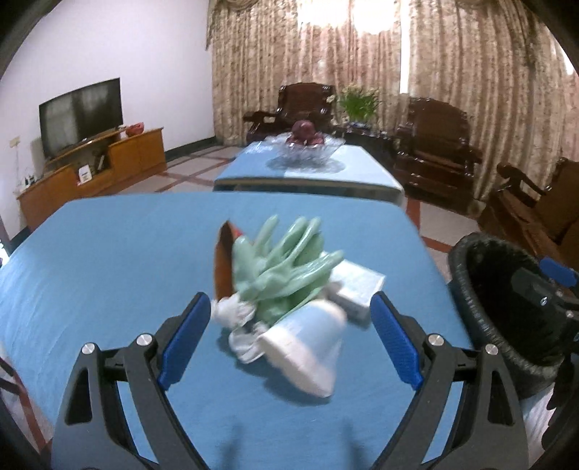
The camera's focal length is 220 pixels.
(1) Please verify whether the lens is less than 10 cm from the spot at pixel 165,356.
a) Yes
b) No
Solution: a
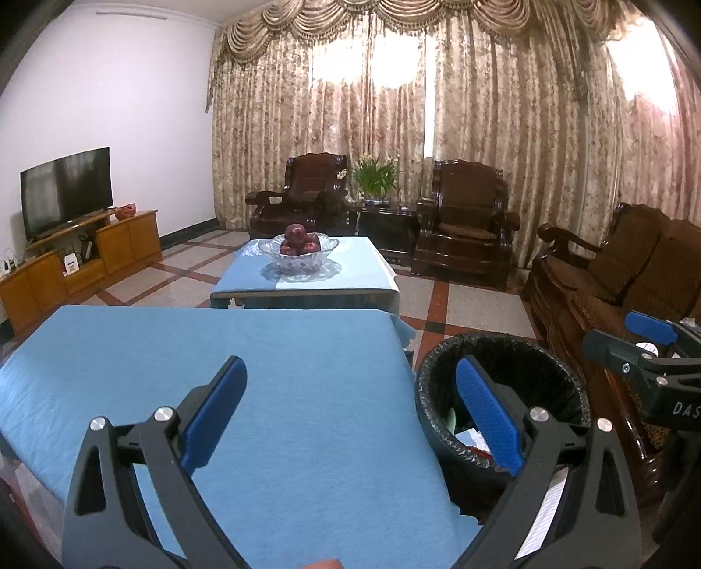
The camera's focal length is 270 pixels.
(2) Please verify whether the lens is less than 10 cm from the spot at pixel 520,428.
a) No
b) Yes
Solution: b
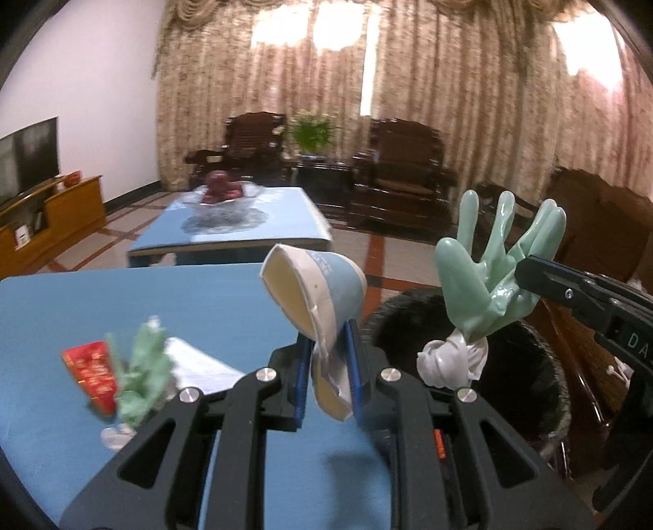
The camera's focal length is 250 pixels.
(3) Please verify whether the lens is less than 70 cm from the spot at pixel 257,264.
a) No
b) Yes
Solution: b
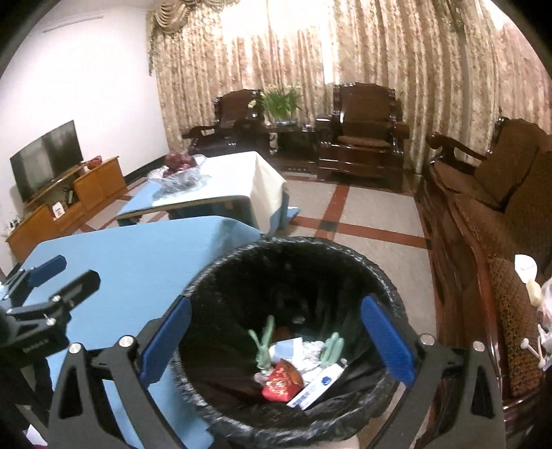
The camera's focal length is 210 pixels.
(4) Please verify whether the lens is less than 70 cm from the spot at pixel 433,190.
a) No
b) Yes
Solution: a
